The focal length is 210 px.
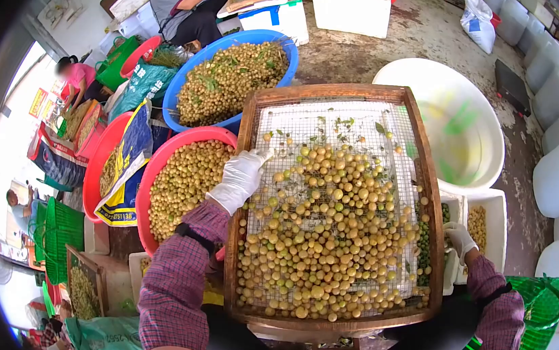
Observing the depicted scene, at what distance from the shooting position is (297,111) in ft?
1.649

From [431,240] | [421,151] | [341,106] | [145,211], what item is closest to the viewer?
[431,240]

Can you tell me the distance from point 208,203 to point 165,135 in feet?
2.448

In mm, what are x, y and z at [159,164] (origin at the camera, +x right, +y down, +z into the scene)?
(-428, -40, 648)

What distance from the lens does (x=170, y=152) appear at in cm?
66.1

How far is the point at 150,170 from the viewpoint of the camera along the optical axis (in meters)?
0.634

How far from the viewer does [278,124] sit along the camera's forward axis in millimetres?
499

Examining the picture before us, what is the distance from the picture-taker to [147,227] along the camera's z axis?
1.939ft

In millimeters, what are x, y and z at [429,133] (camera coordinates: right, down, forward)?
(565, -165, 629)

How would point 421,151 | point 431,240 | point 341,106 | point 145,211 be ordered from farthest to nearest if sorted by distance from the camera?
point 145,211 → point 341,106 → point 421,151 → point 431,240

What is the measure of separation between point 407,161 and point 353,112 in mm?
177

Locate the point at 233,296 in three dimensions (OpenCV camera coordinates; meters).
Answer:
(-0.099, 0.243, 0.364)

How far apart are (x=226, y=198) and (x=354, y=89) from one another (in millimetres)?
390

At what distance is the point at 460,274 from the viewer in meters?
0.353

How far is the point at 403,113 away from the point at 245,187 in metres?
0.412

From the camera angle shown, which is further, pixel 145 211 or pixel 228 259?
pixel 145 211

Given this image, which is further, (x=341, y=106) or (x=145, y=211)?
(x=145, y=211)

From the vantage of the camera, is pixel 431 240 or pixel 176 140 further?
pixel 176 140

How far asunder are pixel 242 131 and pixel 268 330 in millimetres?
552

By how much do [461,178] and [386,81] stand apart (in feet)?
1.482

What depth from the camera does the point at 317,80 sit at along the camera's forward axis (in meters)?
0.897

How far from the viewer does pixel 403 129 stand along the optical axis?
1.377ft

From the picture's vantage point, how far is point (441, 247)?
0.950 ft
